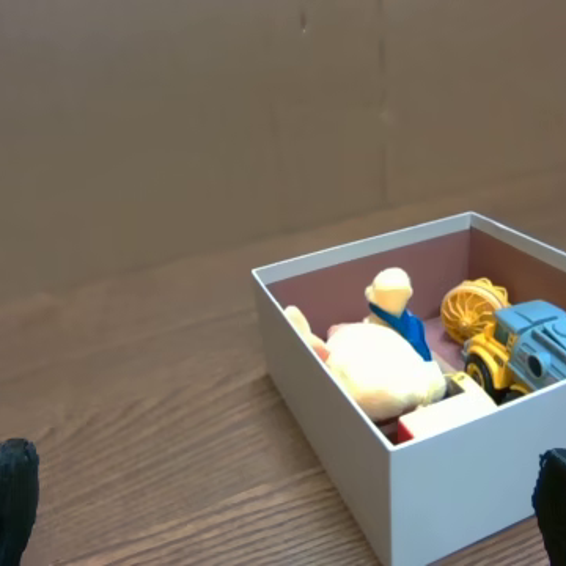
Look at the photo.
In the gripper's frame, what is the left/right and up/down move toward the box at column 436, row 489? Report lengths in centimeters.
6.5 cm to the right, 10.8 cm down
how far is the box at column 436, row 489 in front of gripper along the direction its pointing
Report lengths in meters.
0.092 m
